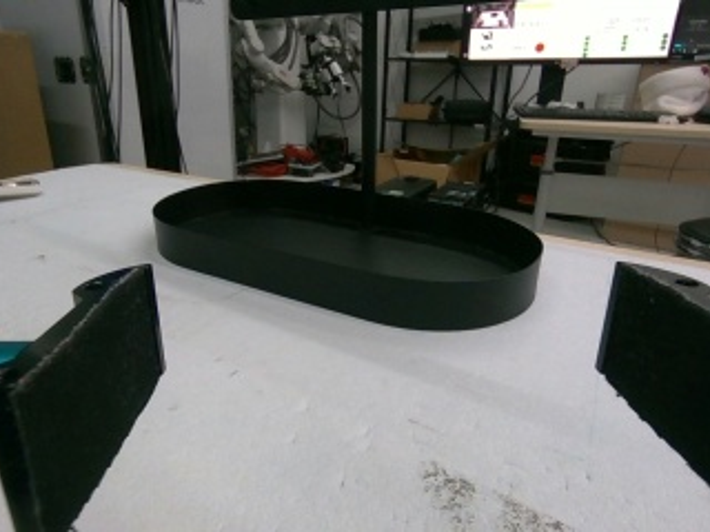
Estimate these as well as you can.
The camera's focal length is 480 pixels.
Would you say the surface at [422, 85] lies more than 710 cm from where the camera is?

Nope.

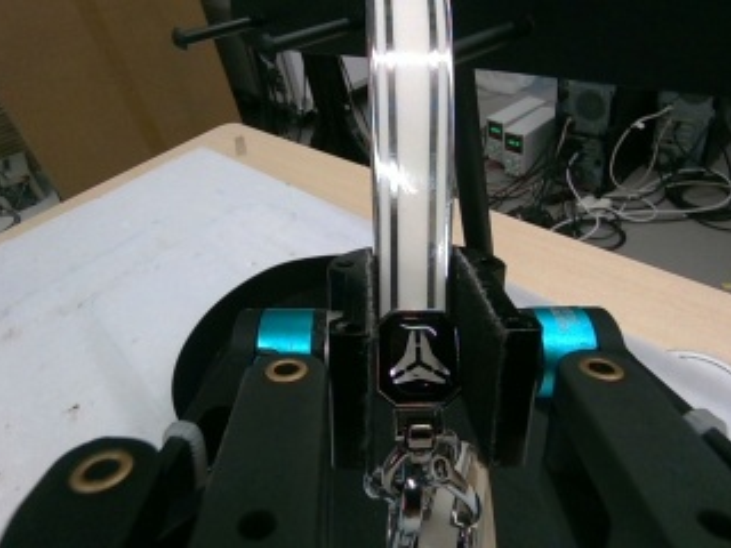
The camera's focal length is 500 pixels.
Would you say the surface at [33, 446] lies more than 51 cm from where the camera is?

Nope.

